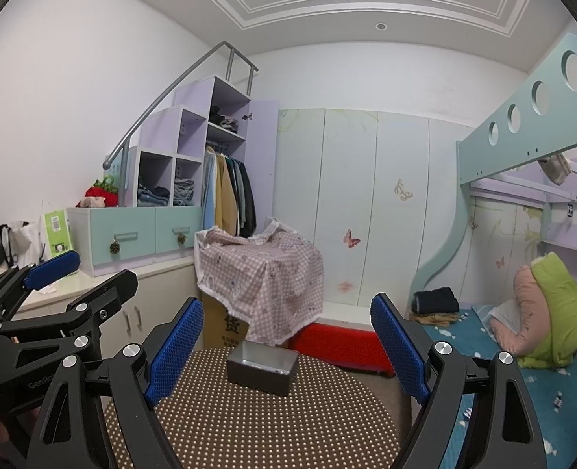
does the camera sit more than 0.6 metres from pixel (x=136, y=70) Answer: yes
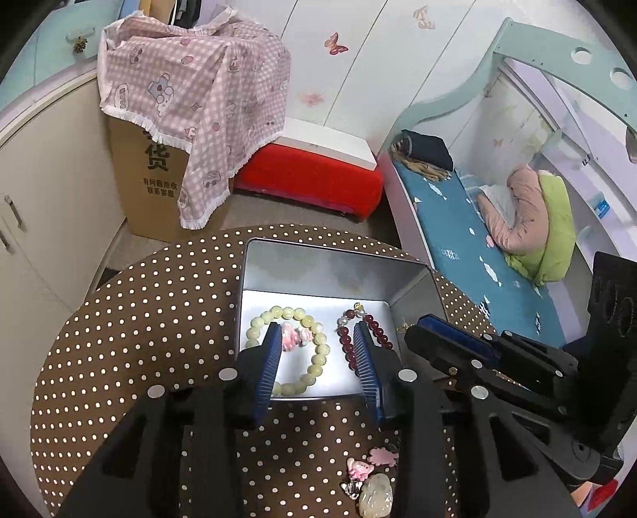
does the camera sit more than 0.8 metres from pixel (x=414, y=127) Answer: yes
